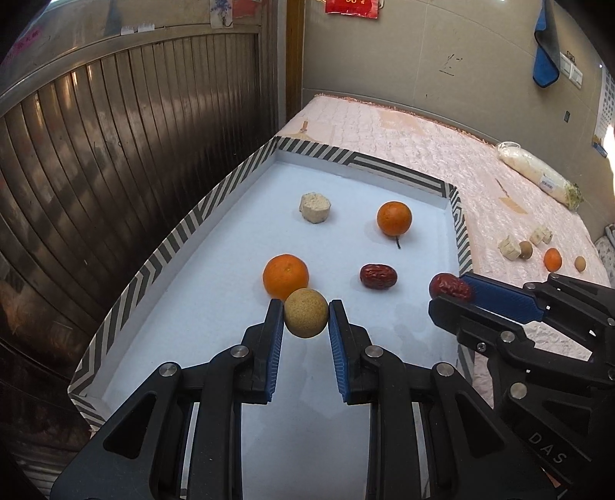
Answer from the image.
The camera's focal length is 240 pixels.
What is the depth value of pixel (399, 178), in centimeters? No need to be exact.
around 24 cm
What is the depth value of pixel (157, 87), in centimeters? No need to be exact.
around 22 cm
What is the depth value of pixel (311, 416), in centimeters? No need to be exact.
around 12 cm
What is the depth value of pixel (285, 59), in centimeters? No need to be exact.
around 52 cm
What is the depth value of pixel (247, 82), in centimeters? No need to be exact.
around 45 cm
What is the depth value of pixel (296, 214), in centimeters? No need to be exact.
around 22 cm
